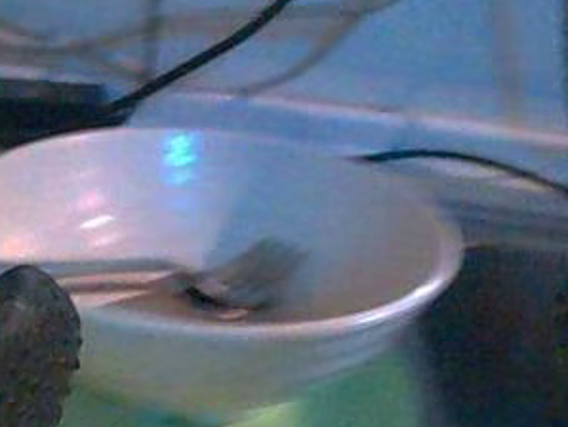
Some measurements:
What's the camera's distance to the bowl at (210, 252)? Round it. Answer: 12 inches
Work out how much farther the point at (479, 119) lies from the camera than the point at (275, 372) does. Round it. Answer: 13 inches
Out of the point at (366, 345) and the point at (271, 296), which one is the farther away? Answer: the point at (271, 296)
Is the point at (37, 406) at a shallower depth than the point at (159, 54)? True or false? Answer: true
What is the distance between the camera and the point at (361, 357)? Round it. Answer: 9 inches
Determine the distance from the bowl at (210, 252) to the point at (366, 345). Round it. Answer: 4 inches
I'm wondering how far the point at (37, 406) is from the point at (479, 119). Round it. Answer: 19 inches
